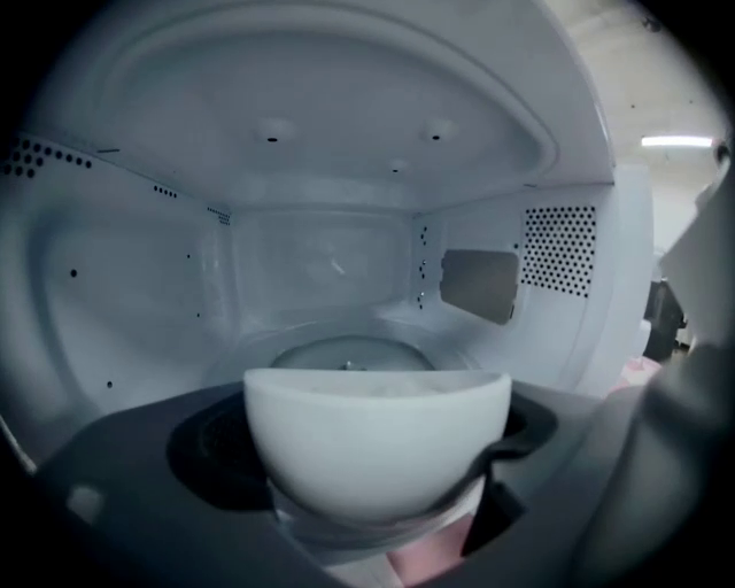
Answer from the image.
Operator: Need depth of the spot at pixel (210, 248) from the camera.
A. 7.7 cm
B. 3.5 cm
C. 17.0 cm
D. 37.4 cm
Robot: C. 17.0 cm
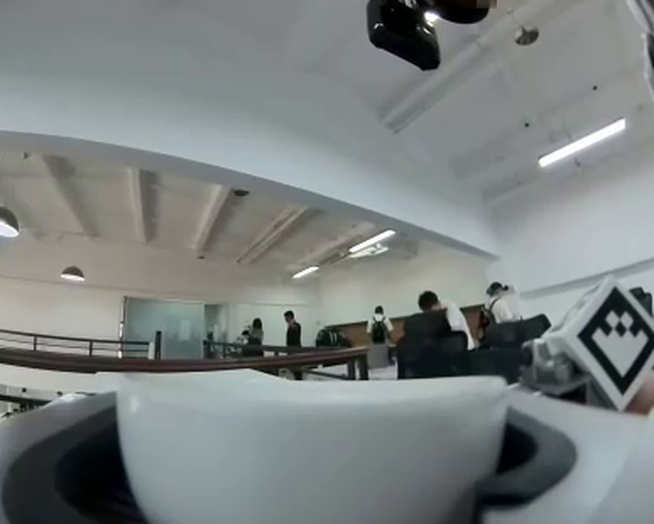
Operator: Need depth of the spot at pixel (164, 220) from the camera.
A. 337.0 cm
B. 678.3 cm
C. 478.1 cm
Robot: C. 478.1 cm
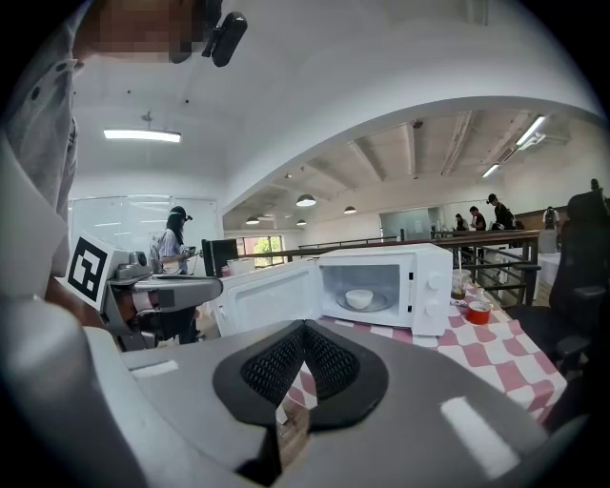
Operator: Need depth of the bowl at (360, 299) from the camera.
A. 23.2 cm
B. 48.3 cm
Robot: B. 48.3 cm
